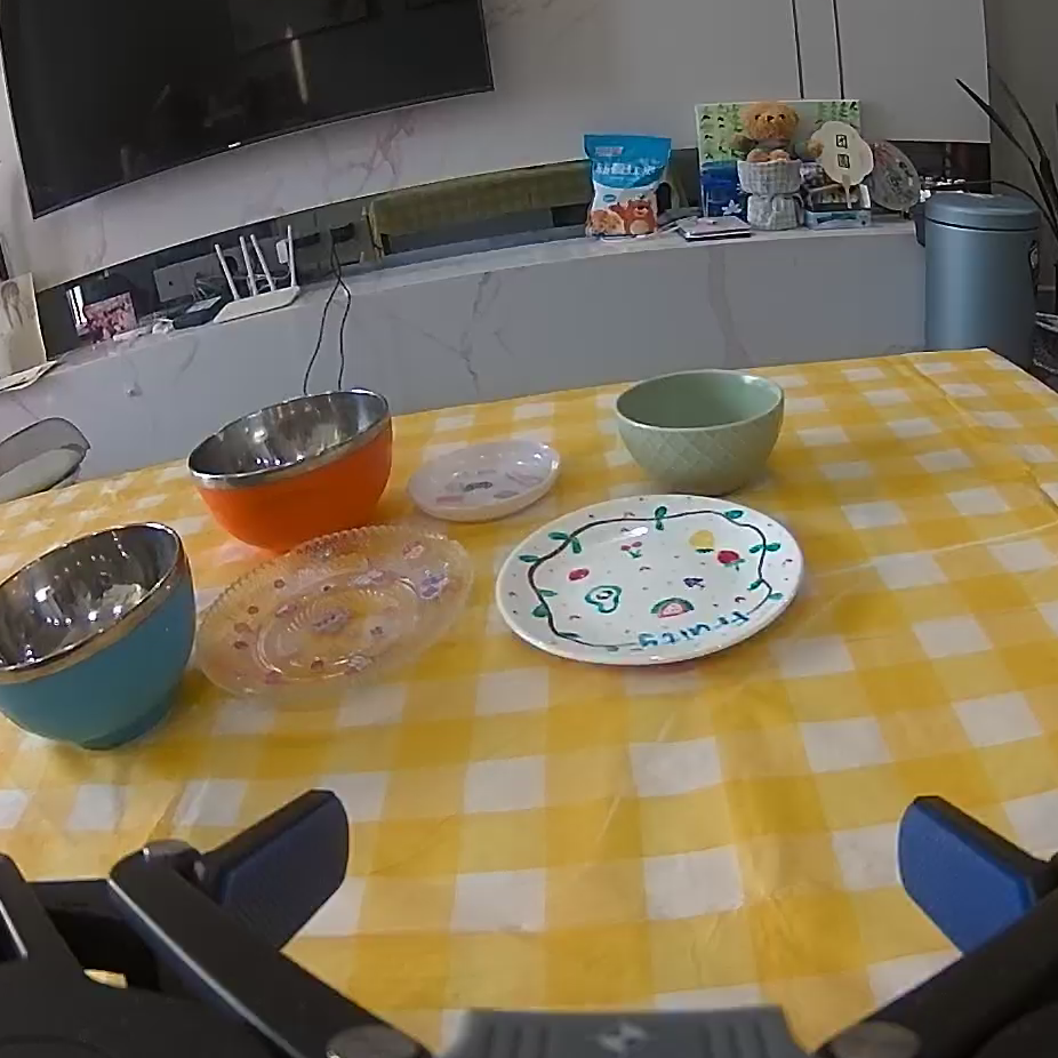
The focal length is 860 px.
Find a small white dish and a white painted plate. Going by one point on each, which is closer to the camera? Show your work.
Small white dish: at (487, 480), depth ≈ 53.7 cm
White painted plate: at (652, 577), depth ≈ 41.5 cm
Compare the depths: 41.5 < 53.7
Closer to the camera: white painted plate
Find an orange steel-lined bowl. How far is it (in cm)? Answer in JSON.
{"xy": [298, 469], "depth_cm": 43.2}
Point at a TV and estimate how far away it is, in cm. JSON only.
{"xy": [241, 11], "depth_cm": 143.1}
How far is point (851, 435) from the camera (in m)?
0.544
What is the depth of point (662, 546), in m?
0.438
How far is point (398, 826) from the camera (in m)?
0.301
